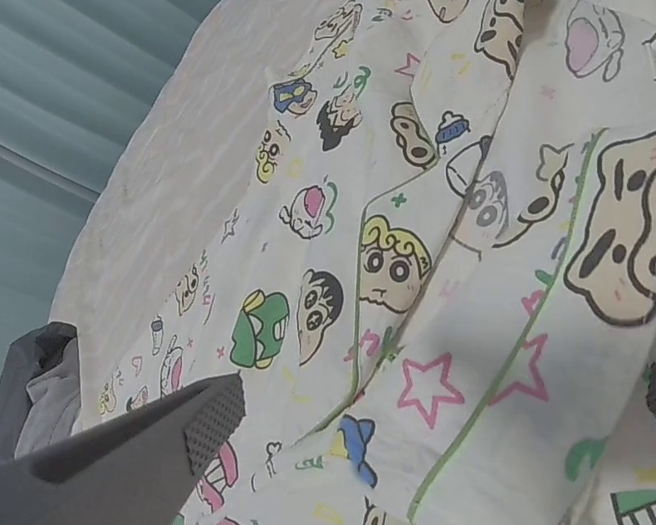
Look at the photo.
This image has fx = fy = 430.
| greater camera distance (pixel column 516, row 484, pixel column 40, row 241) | pixel column 40, row 241 |
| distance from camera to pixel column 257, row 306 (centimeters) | 28.6 |
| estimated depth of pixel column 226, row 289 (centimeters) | 32.1 |
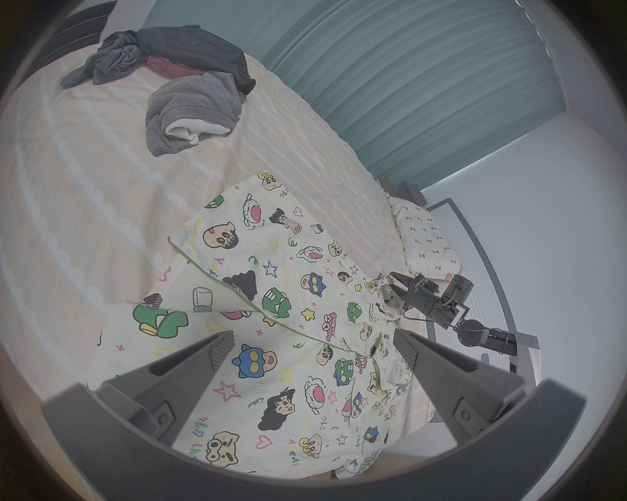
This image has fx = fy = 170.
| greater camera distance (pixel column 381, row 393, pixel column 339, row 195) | pixel column 339, row 195 |
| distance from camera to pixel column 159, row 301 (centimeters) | 12.3 |
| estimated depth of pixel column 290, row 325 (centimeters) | 22.6 |
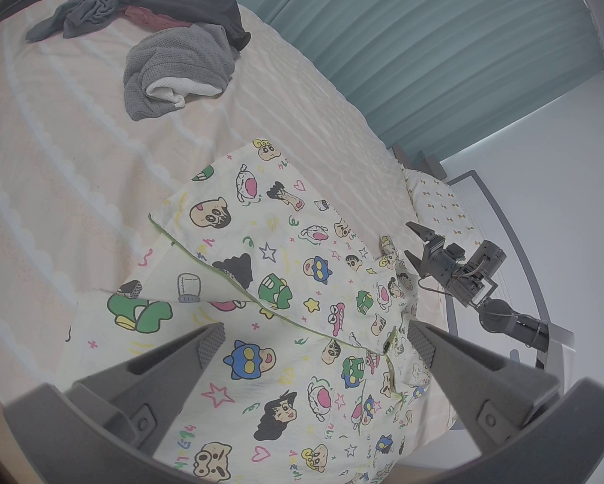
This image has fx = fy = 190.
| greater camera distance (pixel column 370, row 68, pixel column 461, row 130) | pixel column 461, row 130 |
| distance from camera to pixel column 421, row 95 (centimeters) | 101.3 |
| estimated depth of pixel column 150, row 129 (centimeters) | 18.9 |
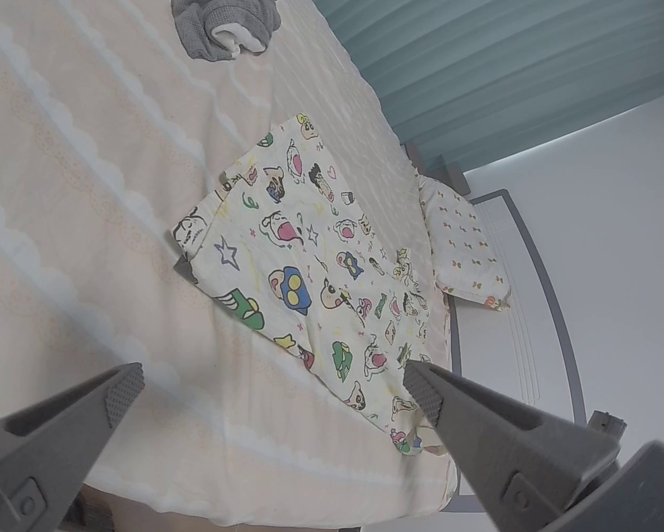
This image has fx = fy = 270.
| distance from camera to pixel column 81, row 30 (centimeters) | 11.3 |
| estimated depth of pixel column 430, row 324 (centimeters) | 87.8 |
